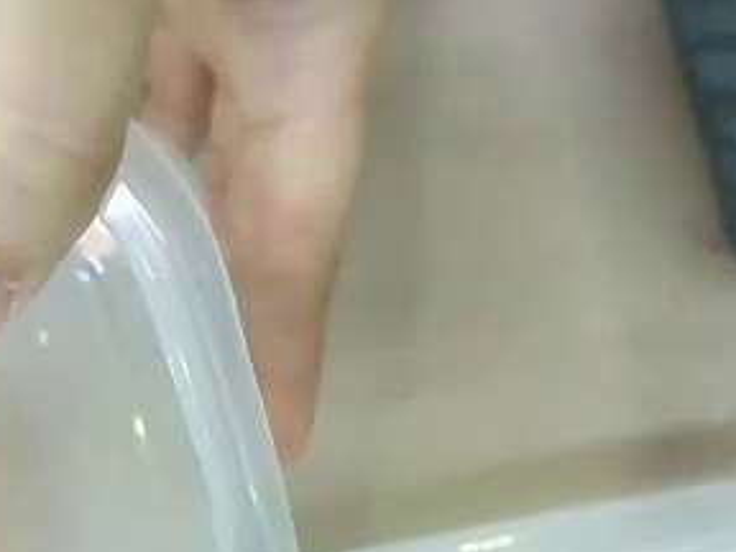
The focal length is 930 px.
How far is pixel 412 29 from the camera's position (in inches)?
12.63

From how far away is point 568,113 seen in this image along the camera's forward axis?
326 millimetres

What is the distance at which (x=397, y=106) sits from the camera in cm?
32.6

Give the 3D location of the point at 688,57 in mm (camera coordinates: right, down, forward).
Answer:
(115, -80, 315)

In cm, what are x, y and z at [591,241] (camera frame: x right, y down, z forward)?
(8.2, -1.4, 33.5)

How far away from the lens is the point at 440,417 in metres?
0.348

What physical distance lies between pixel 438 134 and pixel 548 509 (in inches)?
5.95

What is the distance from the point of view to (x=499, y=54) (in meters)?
0.322

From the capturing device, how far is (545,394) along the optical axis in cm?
34.6

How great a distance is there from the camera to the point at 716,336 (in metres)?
0.342

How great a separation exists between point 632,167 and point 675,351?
0.072 m

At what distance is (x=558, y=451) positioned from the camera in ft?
1.149

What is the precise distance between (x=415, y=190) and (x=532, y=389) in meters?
0.087

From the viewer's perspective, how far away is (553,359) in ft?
1.126

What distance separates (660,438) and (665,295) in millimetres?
57

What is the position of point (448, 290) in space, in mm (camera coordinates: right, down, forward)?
(29, 5, 339)

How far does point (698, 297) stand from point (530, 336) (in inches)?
2.65
